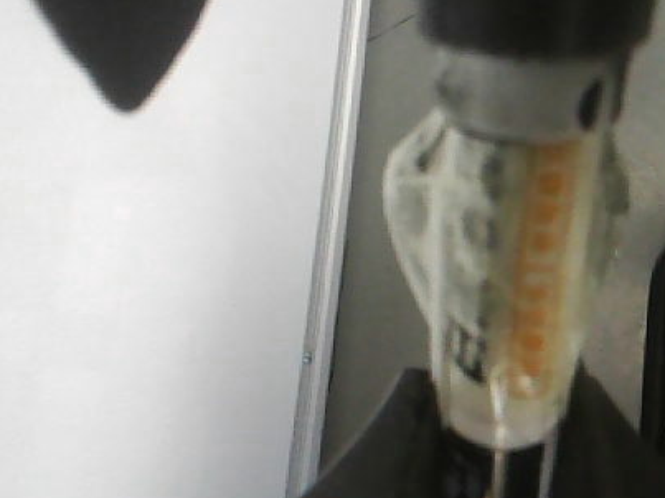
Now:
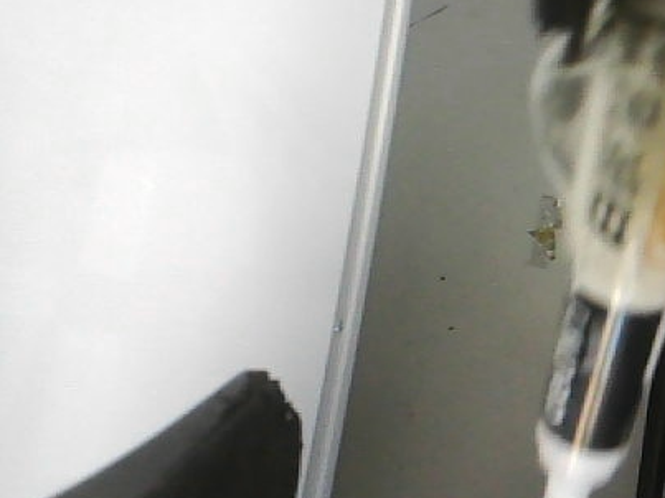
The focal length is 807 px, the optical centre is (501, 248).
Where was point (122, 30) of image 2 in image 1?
[60, 69]
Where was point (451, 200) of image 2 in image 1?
hidden
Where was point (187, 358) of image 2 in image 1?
[151, 398]
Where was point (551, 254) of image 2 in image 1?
hidden
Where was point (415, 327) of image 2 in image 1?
[403, 336]
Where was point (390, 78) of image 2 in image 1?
[347, 95]
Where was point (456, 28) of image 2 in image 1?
hidden
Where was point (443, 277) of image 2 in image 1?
hidden
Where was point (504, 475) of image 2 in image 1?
hidden
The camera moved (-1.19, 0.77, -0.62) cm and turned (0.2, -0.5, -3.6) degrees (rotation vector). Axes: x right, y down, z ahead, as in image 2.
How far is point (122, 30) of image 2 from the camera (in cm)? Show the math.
Same point in image 1: (60, 69)
Lens distortion: small
Without the rotation = (60, 69) rotated by (-0.2, 0.5, 3.6) degrees = (81, 46)
Shift in x = 81 − 122 = -41 px
Pixels from centre = 81 − 501 = -420 px
Depth = (focal length × move right − pixels from centre × move ahead) / shift = (807 × (-1.19) − (-420) × (-0.62)) / (-41) = (-960.33 − 260.4) / (-41) = -1220.73 / (-41) = 29.8 cm
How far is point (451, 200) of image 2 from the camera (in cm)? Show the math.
Same point in image 1: hidden, so can't triangulate
Estimated depth ≈ 110.7 cm
